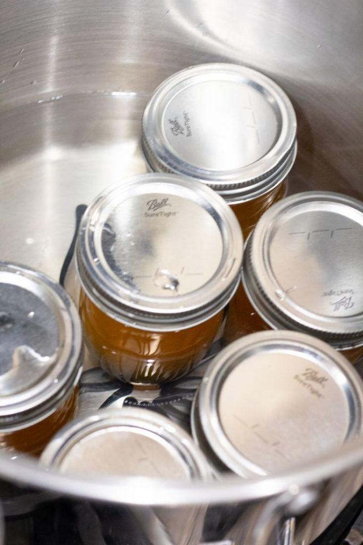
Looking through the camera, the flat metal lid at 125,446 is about 40.6 centimeters away.
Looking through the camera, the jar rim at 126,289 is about 44.1 centimeters away.
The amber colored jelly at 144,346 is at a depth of 45.9 centimeters.
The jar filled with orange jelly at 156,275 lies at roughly 44.8 centimeters from the camera.
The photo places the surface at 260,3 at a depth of 55.2 centimeters.
